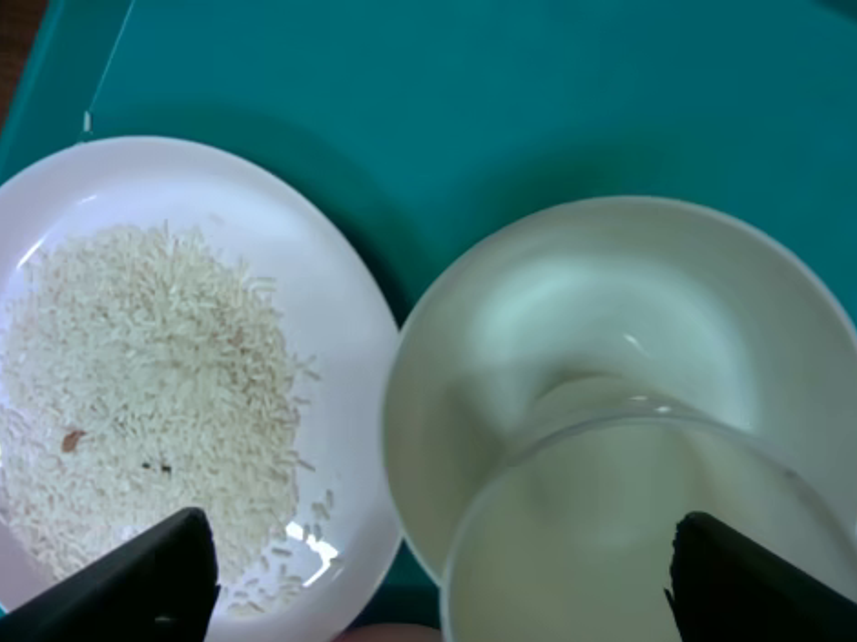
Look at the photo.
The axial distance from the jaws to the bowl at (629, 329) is 9.1cm.
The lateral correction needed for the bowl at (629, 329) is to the right.
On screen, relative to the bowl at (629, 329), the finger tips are lower.
